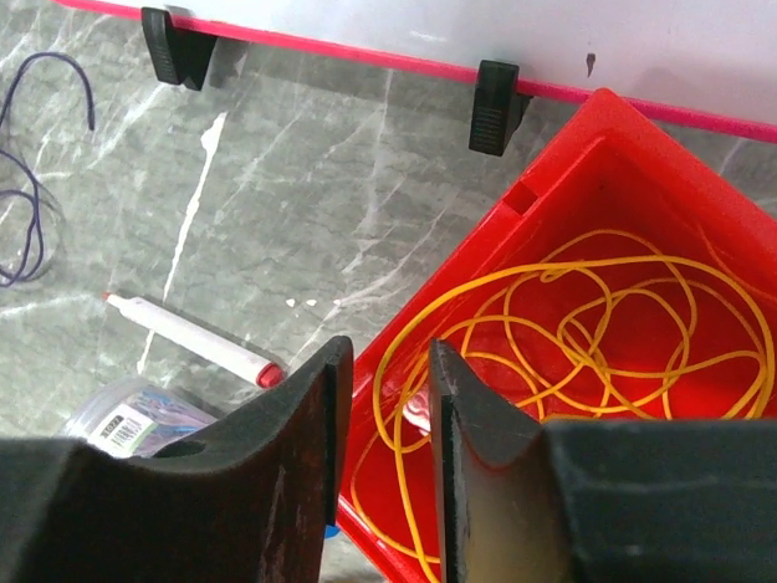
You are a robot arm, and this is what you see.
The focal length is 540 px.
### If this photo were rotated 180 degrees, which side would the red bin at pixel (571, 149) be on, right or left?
left

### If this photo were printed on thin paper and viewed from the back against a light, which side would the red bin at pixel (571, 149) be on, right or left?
left

